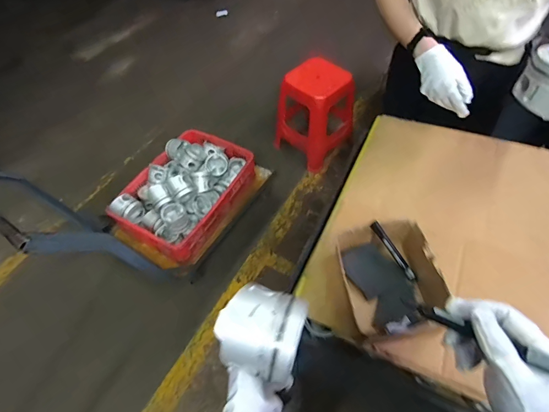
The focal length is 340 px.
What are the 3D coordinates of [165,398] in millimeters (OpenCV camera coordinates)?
(-418, 738, 1318)

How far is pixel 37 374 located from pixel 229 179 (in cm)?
118.7

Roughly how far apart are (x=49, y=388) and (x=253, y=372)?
5.287 feet

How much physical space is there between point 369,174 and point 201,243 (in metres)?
0.892

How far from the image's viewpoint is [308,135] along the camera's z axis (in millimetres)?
1804

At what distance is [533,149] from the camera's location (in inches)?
34.53

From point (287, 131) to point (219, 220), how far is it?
66.5 centimetres

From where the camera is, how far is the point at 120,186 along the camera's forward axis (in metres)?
1.909

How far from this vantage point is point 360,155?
91.8cm

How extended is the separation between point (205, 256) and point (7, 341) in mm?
854

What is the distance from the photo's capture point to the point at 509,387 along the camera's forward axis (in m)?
0.284

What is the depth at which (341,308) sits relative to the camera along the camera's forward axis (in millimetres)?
659

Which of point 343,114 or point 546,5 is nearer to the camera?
point 546,5

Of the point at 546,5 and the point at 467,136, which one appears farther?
the point at 467,136

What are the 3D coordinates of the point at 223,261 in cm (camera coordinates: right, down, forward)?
(-23.5, 25.6, 157.7)

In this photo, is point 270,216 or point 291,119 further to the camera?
point 291,119

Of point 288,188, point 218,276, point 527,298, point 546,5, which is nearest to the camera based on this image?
point 527,298

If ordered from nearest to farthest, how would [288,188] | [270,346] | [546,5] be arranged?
[270,346], [546,5], [288,188]

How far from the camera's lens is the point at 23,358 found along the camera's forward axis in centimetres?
144.2

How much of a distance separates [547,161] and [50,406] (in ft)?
6.770

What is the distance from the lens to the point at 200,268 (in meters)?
1.529

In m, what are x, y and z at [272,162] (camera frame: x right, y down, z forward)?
(-0.018, -0.348, 2.731)

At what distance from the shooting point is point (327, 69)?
1.707 m
